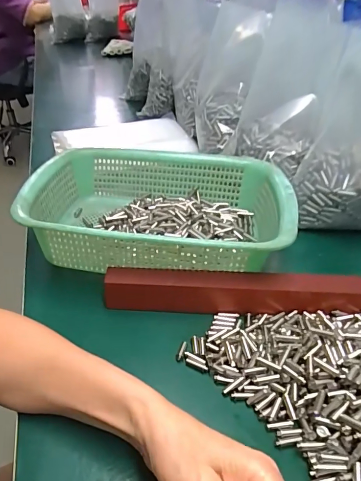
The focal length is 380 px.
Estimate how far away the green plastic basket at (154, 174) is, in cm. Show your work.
Edges: (11, 210), (299, 210)
True size ≈ 35.2 cm
Size in pixels = 299 - 11 = 288 px
Depth = focal length × true size / size in pixels = 380 × 35.2 / 288 = 46.4 cm
